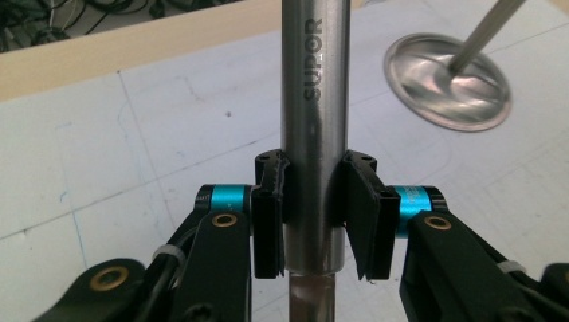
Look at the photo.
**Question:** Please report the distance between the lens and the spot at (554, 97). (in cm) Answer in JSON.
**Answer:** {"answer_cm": 34.0}

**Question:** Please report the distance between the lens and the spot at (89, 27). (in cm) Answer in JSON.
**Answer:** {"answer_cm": 117.0}

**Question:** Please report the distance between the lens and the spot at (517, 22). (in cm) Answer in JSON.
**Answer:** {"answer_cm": 40.4}

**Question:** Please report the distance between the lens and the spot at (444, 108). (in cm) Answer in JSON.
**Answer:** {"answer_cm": 30.8}

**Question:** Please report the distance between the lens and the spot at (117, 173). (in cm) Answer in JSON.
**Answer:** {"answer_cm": 24.0}

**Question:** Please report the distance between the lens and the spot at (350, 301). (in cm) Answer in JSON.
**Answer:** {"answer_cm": 21.4}

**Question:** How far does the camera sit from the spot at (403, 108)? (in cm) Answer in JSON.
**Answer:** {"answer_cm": 30.7}

